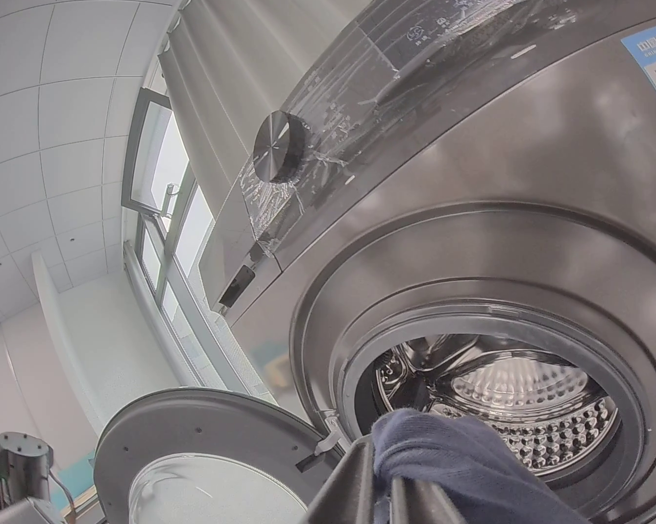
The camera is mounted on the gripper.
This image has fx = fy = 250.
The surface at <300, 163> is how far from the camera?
~20.0 cm
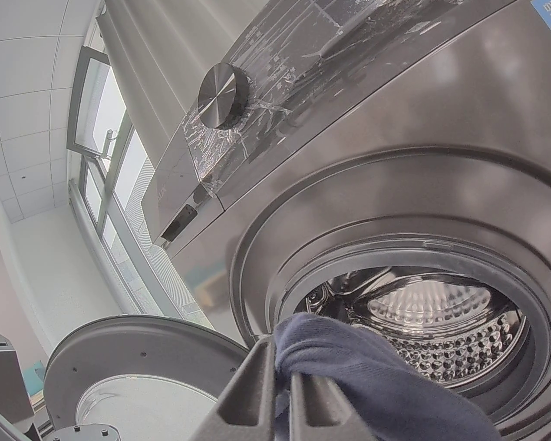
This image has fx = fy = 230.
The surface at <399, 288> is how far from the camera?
~47.1 cm
